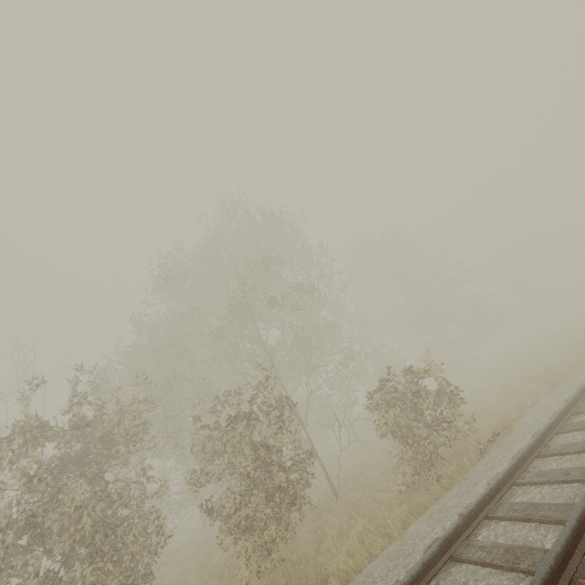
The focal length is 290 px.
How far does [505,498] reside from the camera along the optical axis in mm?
4836

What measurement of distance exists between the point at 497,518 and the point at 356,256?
31.5 m

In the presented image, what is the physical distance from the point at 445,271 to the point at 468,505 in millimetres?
33171

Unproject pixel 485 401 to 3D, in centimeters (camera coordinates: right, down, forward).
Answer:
(939, 531, 1421)

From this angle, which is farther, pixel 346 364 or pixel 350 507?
pixel 346 364

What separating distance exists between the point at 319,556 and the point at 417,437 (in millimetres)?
3775

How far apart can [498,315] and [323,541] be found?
28533mm

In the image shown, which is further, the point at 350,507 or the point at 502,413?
the point at 502,413

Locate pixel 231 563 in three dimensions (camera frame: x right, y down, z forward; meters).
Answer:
(-1.82, 8.11, 8.75)

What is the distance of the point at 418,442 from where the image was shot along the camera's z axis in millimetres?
7828

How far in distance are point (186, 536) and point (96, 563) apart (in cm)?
1404

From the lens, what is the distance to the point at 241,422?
25.6 ft

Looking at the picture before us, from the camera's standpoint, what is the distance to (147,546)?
7438mm

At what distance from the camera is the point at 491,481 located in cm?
547

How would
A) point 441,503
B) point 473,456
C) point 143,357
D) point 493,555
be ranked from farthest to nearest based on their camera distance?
point 143,357
point 473,456
point 441,503
point 493,555

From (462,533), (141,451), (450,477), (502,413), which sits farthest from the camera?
(141,451)

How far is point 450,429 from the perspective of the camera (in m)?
7.95

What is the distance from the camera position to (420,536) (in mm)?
5316

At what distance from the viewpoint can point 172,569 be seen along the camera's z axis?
12.4m

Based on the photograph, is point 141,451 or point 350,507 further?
point 141,451

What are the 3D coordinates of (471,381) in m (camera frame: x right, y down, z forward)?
(13.23, 6.60, 21.66)

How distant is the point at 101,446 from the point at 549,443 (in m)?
11.3
